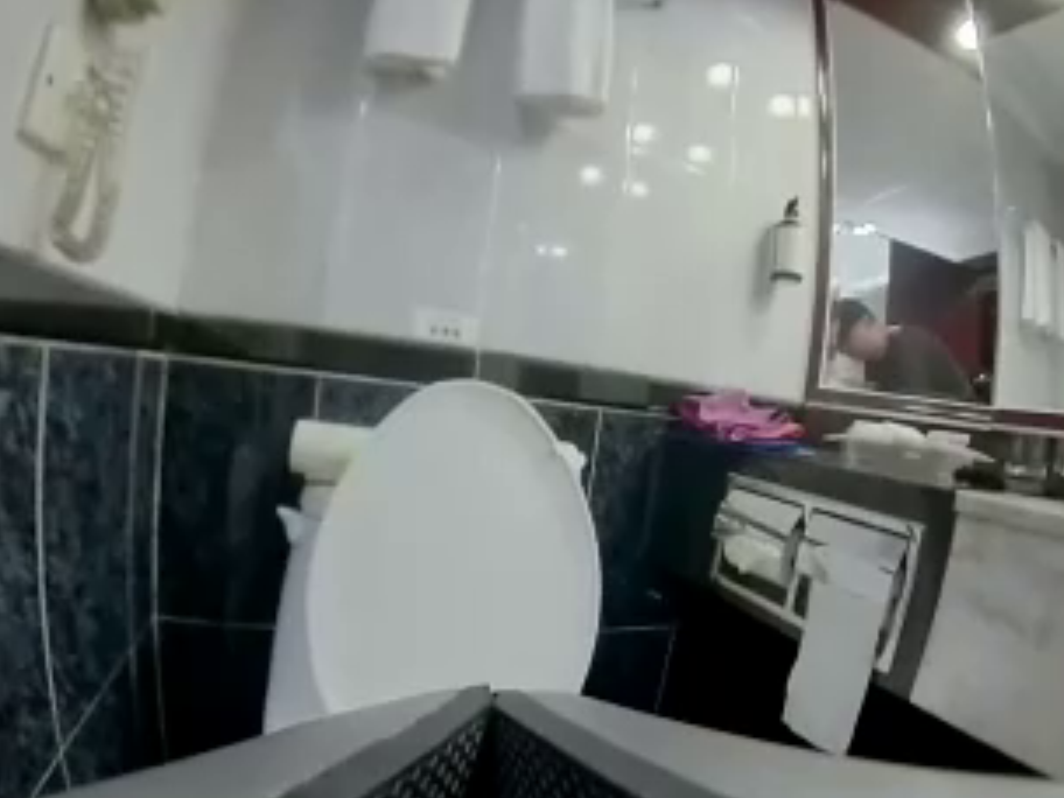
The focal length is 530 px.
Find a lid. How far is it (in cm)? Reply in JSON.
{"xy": [456, 558], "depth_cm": 61.9}
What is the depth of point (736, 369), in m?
0.97
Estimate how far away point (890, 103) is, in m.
0.98
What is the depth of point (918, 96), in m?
1.00
